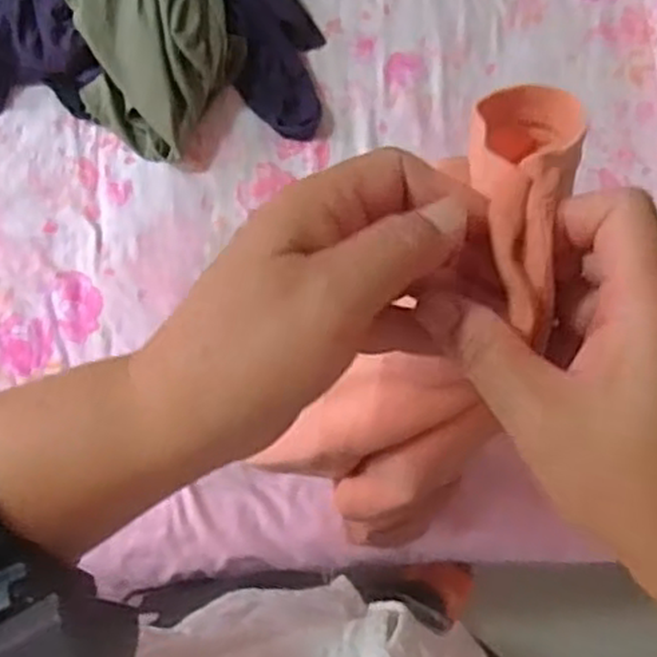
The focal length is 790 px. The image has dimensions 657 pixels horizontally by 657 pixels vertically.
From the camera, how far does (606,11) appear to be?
934 mm

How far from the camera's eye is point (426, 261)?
241 millimetres

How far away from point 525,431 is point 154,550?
0.608m

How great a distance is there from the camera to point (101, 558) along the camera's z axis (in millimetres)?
779

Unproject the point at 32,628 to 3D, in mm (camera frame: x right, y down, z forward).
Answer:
(-83, 83, 223)

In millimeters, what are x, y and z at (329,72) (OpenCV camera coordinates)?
(1, -292, 889)

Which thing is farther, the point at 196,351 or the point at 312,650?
the point at 312,650

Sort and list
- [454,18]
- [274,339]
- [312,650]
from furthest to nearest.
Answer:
[454,18]
[312,650]
[274,339]

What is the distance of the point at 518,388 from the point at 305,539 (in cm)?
59.4

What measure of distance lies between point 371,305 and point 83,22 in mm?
689

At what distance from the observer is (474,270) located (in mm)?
273

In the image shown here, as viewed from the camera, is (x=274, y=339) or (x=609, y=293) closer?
(x=274, y=339)

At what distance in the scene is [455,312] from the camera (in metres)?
0.258

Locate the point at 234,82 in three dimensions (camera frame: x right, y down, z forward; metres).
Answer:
(-0.103, -0.272, 0.854)

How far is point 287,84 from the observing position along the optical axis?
85.2 cm

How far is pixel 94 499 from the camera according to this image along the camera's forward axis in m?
0.237

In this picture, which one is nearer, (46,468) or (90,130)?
(46,468)

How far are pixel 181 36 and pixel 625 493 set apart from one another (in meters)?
0.688

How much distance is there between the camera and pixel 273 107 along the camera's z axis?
86.0 centimetres

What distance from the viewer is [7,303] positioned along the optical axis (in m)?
0.804

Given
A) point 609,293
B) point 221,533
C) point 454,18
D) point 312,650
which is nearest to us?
point 609,293

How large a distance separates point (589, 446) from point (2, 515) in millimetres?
170

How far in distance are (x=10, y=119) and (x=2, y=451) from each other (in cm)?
70.5
